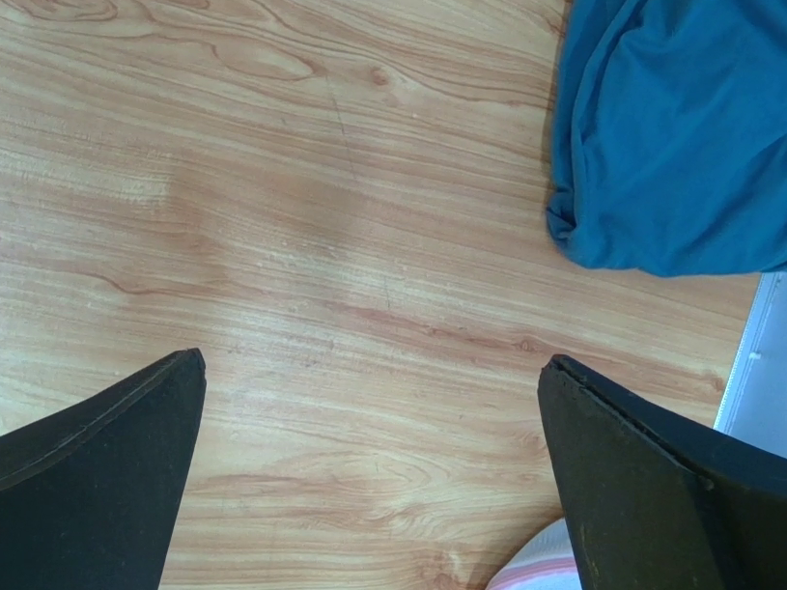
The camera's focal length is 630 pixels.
how far to the cloth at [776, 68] from the fingertips
Round it.
11 inches.
